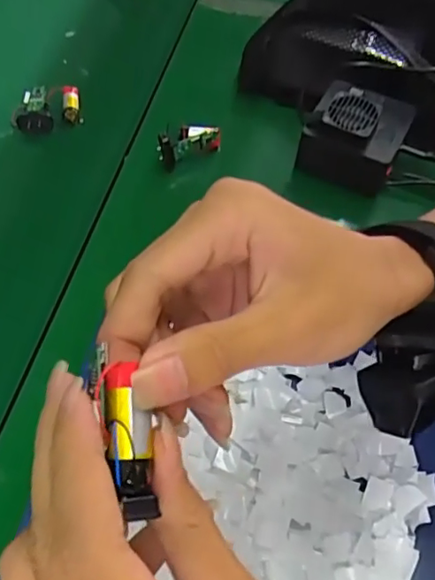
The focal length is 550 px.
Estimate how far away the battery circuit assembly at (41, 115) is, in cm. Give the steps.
Edge pixels: (11, 118), (83, 118)
Real span ~ 6.8 cm
Span in the image = 83 - 11 = 72 px
Depth = focal length * real span / span in the image = 550 * 6.8 / 72 = 51.9 cm
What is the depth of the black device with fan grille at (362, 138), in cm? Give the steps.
Edge pixels: (305, 117), (397, 152)
Real span ~ 8.4 cm
Span in the image = sqrt((397 - 305)**2 + (152 - 117)**2) = 98 px
Depth = focal length * real span / span in the image = 550 * 8.4 / 98 = 47.1 cm
